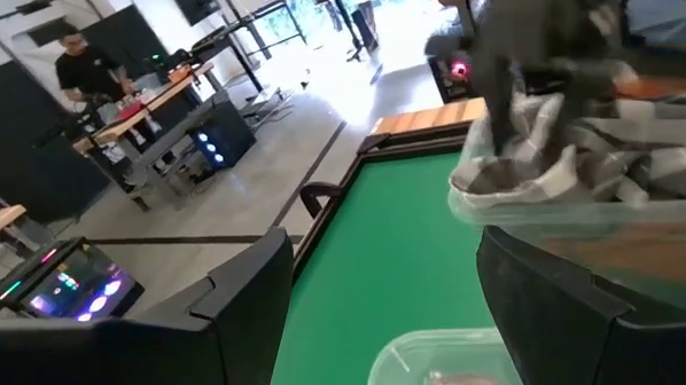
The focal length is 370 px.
### How far is the grey patterned towel located at (636,159) displaced sideways from the gripper fingers?
0.225 m right

### Tell me how far into the scene the grey patterned towel located at (636,159) sits, measured from the camera.
about 0.303 m

